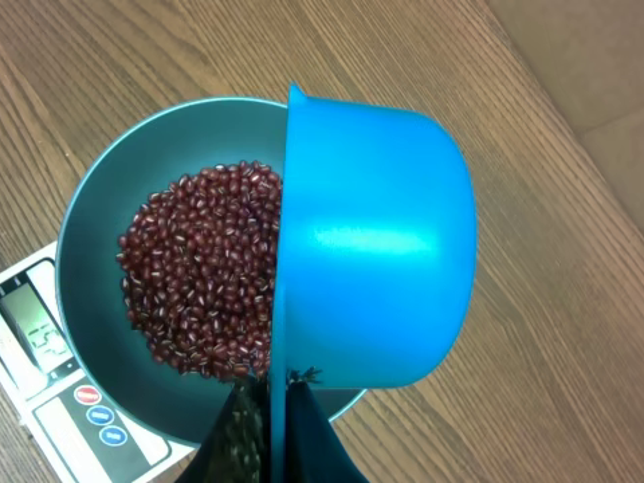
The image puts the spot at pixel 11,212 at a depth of 26.2 cm.
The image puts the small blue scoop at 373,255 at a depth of 10.2 cm.
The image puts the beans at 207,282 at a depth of 23.4 cm.
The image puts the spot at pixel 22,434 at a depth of 24.7 cm.
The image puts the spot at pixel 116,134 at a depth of 28.9 cm.
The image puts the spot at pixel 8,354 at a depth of 23.8 cm.
